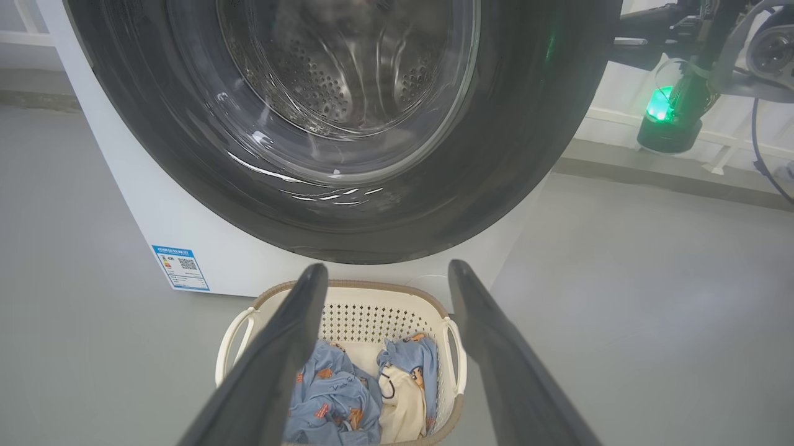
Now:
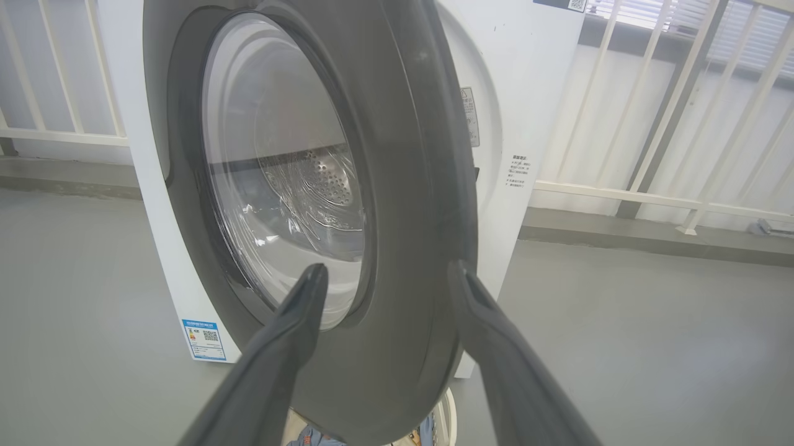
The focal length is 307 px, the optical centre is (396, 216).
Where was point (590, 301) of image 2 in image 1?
[605, 238]
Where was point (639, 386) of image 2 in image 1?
[652, 328]
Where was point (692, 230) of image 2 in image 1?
[720, 169]
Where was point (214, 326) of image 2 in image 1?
[190, 253]
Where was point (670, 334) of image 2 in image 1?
[686, 276]
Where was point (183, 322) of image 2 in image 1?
[154, 248]
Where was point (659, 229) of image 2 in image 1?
[684, 166]
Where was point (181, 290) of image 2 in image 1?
[144, 212]
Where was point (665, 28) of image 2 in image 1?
out of view
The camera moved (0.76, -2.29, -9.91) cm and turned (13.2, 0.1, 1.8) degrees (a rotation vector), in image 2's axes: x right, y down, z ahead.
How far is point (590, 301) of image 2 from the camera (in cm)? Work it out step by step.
Same point in image 1: (605, 238)
Lens distortion: small
With the camera's turn undone = (605, 238) rotated by (-13.2, -0.1, -1.8) degrees = (615, 305)
Shift in x = 615 − 590 = 25 px
Pixels from centre = 615 − 396 = 219 px
Depth = (focal length × move right − pixels from centre × move ahead) ÷ shift = (307 × 0.76 − 219 × (-9.91)) ÷ 25 = (233.32 − (-2170.29)) ÷ 25 = 2403.61 ÷ 25 = 96.1 cm
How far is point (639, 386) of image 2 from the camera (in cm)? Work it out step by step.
Same point in image 1: (652, 328)
Lens distortion: too large to triangulate
Estimated depth ≈ 66.7 cm
